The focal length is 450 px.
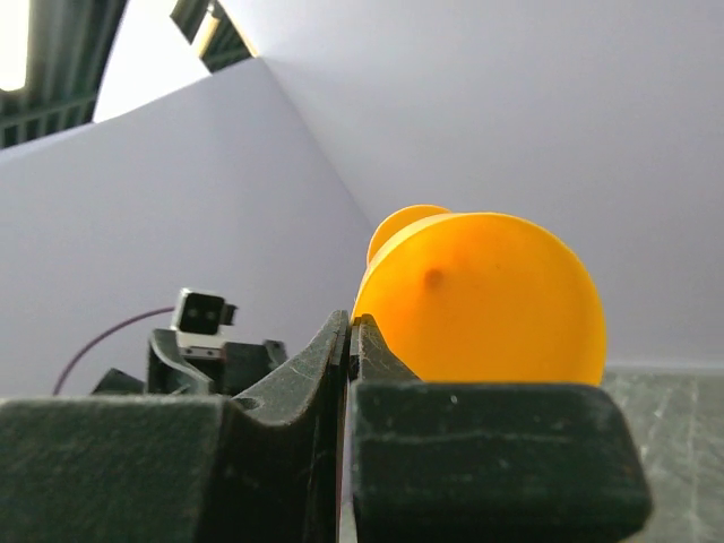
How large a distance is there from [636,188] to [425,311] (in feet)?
1.880

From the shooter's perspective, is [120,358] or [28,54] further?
[28,54]

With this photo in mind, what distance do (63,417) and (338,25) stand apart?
897 mm

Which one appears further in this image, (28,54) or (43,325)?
(28,54)

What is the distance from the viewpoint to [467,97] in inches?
28.60

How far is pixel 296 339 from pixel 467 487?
928 millimetres

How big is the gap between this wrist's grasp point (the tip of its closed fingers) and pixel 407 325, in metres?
0.053

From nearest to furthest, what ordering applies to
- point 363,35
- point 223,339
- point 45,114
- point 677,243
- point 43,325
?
point 223,339, point 677,243, point 43,325, point 363,35, point 45,114

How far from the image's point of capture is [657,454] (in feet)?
2.048

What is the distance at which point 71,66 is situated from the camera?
2877 mm

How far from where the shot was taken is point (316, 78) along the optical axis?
92.0 cm

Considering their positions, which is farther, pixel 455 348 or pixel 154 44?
pixel 154 44

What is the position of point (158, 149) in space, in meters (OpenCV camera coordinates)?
(-0.402, -0.225, 0.840)

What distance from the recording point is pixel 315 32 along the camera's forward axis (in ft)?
2.792

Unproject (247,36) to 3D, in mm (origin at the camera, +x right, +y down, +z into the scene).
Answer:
(-277, -520, 991)

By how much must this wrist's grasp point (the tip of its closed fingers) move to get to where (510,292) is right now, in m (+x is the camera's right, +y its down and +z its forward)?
(0.064, -0.006, 0.042)

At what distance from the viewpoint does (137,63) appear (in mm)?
1303

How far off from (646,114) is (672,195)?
0.119 m

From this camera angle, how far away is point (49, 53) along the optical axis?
2683mm

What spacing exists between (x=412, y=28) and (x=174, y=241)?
0.563 meters

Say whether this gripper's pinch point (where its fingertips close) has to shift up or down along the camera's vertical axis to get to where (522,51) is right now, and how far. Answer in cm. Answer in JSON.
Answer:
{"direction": "up", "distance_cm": 32.6}

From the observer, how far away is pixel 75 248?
743mm

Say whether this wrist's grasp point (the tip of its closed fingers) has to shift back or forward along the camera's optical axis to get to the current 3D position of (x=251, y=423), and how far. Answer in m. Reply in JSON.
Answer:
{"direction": "back", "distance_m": 0.109}

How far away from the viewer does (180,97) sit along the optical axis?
87.6 centimetres

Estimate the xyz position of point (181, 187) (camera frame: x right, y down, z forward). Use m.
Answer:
(-0.364, -0.156, 0.853)

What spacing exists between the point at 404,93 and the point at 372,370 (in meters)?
0.786

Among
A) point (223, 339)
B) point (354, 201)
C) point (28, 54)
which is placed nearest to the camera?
point (223, 339)
